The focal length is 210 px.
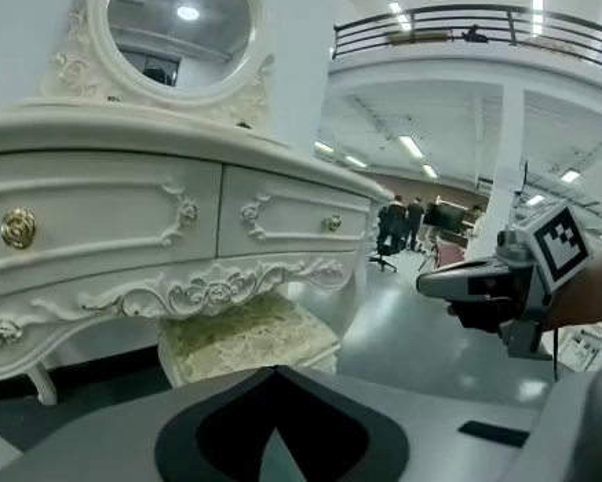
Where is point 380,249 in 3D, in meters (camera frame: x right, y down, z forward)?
(1.385, 0.136, 3.570)

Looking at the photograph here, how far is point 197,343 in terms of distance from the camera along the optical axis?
1.020 ft

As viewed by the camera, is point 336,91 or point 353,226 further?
point 336,91

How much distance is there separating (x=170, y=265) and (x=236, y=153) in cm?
14.8

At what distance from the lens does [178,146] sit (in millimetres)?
175

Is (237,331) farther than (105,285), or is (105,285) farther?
(237,331)

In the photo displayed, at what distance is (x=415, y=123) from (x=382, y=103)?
2.650ft

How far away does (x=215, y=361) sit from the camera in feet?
0.94

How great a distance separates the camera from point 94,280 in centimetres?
14.0

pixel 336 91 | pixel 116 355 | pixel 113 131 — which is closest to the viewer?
pixel 113 131

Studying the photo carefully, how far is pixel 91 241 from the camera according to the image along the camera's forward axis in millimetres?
134

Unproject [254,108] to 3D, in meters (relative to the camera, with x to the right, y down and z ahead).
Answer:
(-0.137, -0.433, 0.614)

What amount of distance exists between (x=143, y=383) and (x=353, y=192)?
0.84 metres

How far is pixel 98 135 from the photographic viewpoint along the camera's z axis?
11.6cm

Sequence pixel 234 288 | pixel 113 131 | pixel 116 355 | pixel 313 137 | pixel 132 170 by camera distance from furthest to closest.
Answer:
pixel 313 137, pixel 116 355, pixel 234 288, pixel 132 170, pixel 113 131

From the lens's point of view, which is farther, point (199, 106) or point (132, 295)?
point (199, 106)

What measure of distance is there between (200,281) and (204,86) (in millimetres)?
586

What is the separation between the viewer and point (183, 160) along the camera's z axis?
18.8 centimetres

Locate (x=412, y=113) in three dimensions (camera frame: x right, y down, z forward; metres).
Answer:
(1.919, -2.178, 3.191)

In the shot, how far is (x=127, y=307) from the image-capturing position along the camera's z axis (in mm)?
170

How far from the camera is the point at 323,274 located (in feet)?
1.36

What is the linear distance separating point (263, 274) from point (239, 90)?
1.927ft

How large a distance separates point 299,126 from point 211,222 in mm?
719
